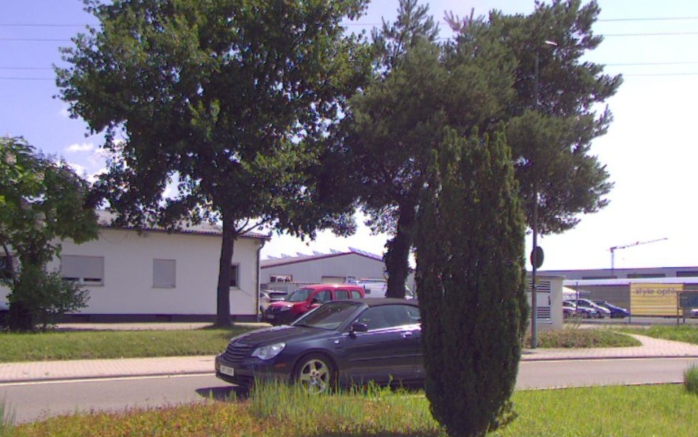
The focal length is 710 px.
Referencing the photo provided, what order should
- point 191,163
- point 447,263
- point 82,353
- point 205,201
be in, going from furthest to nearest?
point 205,201 → point 191,163 → point 82,353 → point 447,263

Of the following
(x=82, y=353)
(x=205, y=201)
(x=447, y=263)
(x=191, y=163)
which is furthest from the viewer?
(x=205, y=201)

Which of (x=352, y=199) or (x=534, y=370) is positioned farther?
(x=352, y=199)

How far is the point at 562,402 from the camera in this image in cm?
949

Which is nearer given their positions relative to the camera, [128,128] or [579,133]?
[579,133]

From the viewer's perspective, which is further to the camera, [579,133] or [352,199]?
[352,199]

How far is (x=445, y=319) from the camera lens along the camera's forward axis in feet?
20.7

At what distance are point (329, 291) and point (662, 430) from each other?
21.2 meters

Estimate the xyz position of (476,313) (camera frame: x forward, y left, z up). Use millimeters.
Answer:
(6321, -1108, -809)

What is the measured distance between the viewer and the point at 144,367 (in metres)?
12.4

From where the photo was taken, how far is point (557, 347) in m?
19.4

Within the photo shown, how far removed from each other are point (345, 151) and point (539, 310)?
8.02 meters

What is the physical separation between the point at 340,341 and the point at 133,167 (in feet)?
42.8

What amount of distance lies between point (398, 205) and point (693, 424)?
13439 mm

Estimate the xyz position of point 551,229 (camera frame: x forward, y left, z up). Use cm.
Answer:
(2257, -616, -36)

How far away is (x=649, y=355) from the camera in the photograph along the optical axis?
18227 millimetres

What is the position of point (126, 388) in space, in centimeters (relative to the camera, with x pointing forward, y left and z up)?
(1028, 335, -245)

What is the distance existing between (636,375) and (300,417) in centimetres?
970

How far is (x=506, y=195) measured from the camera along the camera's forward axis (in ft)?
21.4

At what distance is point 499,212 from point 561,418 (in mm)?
3172

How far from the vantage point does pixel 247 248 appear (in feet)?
115

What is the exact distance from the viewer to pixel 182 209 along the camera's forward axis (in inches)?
837

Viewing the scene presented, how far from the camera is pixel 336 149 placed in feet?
74.1
